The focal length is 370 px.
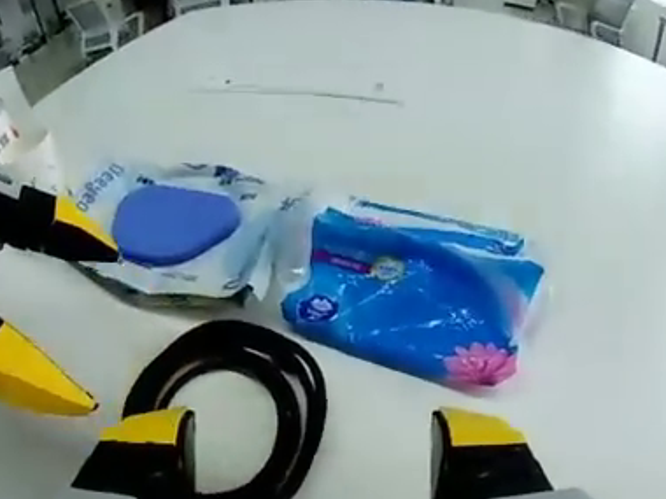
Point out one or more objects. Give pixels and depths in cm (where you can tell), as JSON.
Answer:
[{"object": "white round table", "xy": [602, 137], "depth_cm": 32.3}, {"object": "thin white strip", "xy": [304, 93], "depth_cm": 39.4}, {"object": "blue tissue pack", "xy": [418, 303], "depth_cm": 19.1}, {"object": "coiled black cable", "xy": [232, 419]}]

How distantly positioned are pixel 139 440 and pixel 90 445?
0.126 m

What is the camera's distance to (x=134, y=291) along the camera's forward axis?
220 mm

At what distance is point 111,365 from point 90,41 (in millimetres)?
3486

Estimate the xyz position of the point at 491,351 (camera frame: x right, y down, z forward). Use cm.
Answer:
(8.1, 5.1, 17.1)

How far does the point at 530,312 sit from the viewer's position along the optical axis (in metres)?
0.171

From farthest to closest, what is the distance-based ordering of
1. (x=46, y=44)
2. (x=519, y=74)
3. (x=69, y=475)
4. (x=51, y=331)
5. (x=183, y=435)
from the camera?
(x=46, y=44), (x=519, y=74), (x=51, y=331), (x=69, y=475), (x=183, y=435)

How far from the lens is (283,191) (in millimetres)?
264

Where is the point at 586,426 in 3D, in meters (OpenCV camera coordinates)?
(0.136, 0.093, 0.145)

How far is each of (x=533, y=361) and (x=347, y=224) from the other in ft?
0.424

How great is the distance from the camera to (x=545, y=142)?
31.1 cm

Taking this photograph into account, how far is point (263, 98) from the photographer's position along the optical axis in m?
0.392

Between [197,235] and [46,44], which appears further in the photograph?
[46,44]

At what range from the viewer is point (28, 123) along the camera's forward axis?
0.488 metres

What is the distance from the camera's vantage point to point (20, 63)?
2926mm

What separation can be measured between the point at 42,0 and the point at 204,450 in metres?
5.570

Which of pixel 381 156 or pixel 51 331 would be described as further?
pixel 381 156

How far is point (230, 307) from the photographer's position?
21.0 centimetres
